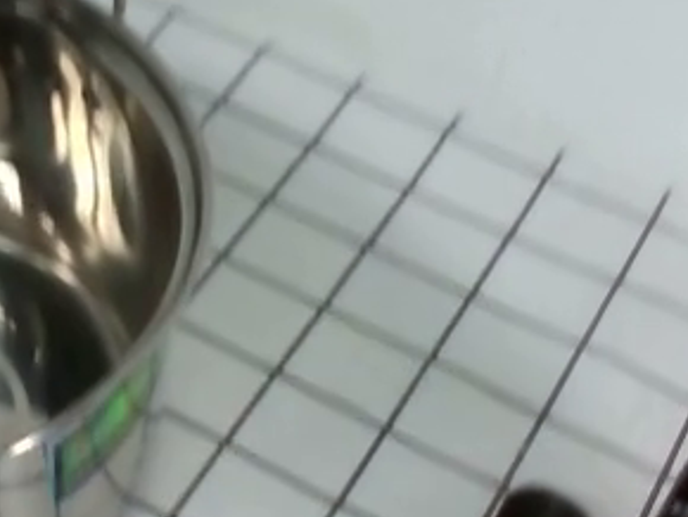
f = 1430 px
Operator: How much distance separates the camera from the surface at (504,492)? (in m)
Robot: Maybe 0.548 m.
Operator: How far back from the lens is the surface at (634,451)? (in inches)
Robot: Roughly 22.5 in from the viewpoint.
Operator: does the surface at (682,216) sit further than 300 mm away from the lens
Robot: Yes.
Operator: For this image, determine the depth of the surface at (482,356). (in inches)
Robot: Depth: 23.3 in.
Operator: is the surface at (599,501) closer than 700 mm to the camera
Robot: Yes.
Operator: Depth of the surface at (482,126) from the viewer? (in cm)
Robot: Maybe 68.1 cm.
